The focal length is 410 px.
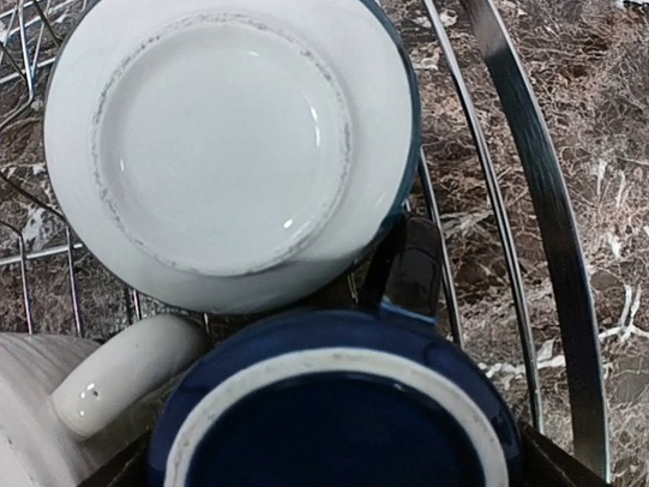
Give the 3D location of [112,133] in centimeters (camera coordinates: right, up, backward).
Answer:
(-4.3, 2.2, -7.5)

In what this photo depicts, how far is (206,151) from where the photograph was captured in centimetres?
7.9

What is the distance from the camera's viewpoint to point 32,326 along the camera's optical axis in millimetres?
181

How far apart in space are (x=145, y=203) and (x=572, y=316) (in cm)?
9.6

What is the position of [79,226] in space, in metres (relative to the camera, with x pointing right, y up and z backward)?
(-0.062, 0.004, -0.092)

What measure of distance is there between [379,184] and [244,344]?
0.047 meters

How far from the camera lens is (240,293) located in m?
0.100

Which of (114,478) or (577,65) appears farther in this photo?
(577,65)

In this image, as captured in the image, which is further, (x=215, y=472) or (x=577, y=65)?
(x=577, y=65)

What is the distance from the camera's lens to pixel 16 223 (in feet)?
0.621

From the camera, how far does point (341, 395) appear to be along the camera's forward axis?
7.3 cm

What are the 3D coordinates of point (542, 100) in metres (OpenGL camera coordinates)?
(0.126, 0.082, -0.205)

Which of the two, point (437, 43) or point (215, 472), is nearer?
point (215, 472)

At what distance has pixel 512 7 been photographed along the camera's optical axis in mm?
216

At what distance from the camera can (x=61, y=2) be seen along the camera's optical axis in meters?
0.213

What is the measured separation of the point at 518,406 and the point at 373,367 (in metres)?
0.150

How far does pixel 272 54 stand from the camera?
7.6 cm

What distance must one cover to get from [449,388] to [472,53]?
0.202m

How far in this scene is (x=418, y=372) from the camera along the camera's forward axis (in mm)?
72

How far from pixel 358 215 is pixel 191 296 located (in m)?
0.046

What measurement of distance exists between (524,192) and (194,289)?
171 mm
